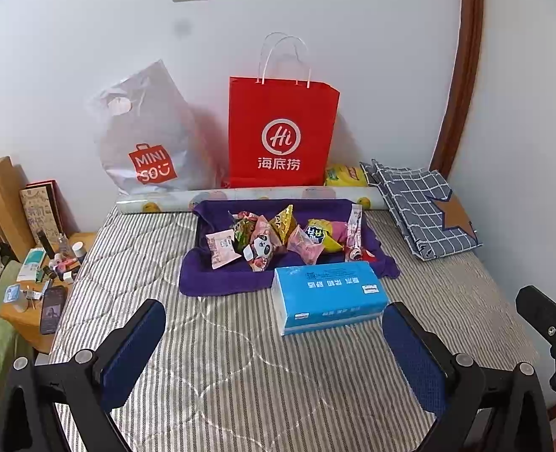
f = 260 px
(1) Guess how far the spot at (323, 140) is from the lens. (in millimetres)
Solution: I'd estimate 557 millimetres.
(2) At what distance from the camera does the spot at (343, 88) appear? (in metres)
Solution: Approximately 0.609 metres.
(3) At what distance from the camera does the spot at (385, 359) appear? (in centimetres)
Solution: The camera is 32.3 centimetres from the spot at (385, 359).
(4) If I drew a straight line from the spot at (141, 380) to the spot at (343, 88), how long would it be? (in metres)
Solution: About 0.751 metres apart.
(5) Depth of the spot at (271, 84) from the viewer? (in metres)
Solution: I'd estimate 0.470 metres.
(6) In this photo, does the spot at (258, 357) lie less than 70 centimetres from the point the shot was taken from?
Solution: Yes
